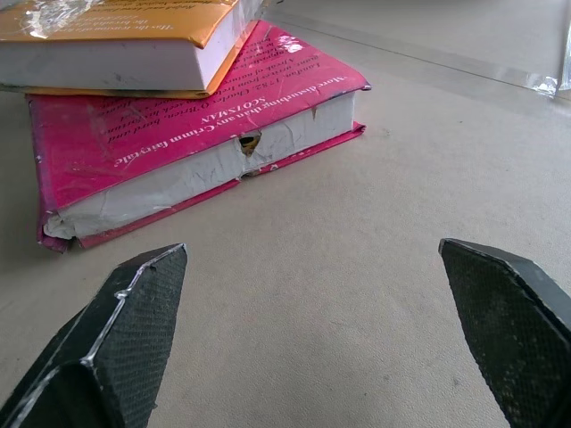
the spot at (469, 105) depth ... 22.1 cm
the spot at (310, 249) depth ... 15.7 cm
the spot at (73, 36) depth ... 18.5 cm
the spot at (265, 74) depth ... 20.8 cm
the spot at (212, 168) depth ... 17.8 cm
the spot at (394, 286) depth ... 14.0 cm
